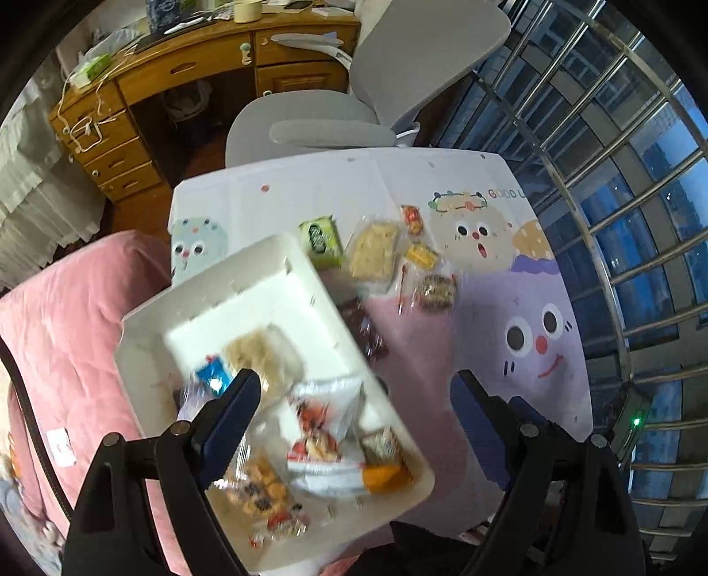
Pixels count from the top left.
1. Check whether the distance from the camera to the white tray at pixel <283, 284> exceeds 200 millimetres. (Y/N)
Y.
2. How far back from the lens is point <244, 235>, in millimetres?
355 millimetres.
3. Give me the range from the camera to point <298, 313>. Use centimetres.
33.8 centimetres.
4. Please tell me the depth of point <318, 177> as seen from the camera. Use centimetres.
39.9 centimetres.
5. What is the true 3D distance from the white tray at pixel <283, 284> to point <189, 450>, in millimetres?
290 millimetres.
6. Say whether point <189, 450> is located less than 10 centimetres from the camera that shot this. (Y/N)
Y.
